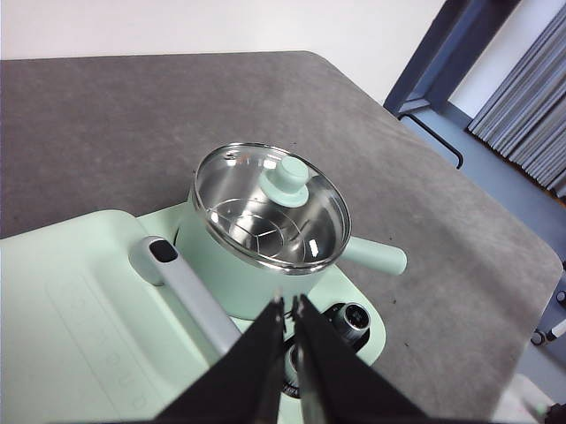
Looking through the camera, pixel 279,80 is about 88.8 cm away.
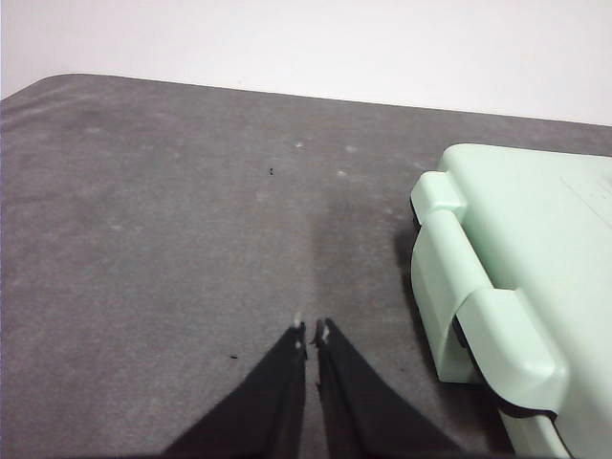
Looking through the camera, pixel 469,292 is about 21.4 cm away.
